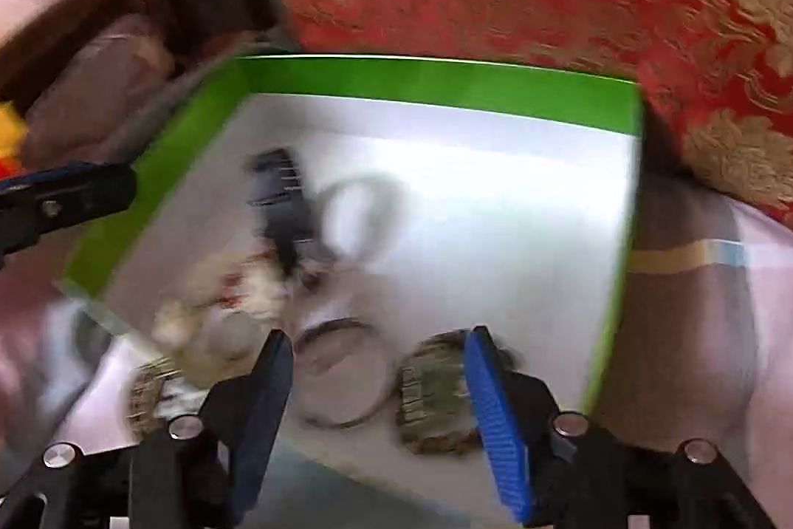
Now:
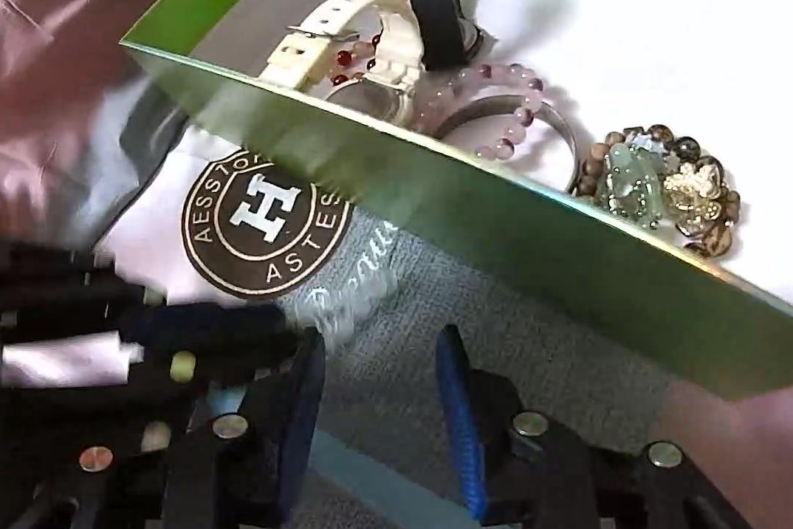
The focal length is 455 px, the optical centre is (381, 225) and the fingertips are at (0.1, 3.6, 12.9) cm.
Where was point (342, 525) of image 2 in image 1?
out of view
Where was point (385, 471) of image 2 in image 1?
out of view
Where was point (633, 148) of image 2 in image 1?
[434, 357]
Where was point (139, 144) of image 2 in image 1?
[81, 347]
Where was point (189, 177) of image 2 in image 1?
[122, 378]
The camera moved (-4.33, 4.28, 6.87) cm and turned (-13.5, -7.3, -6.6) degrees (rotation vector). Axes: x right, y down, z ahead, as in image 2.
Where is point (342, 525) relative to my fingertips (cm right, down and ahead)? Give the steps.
Same point in image 1: out of view, so can't triangulate
Depth by eye: about 12.5 cm
Right of the camera: about -1.3 cm
Down from the camera: about 9.8 cm
From the fingertips = (right, down, depth) - fingertips = (-1.3, 9.8, 12.5) - (0.1, 3.6, 12.9) = (-1.4, 6.2, -0.4) cm
Between the fingers? no
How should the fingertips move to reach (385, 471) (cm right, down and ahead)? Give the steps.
Same point in image 1: out of view, so can't triangulate
Depth by eye: about 13.2 cm
Right of the camera: about 0.1 cm
Down from the camera: about 7.9 cm
From the fingertips = (right, down, depth) - fingertips = (0.1, 7.9, 13.2) - (0.1, 3.6, 12.9) = (0.0, 4.3, 0.3) cm
Between the fingers? no
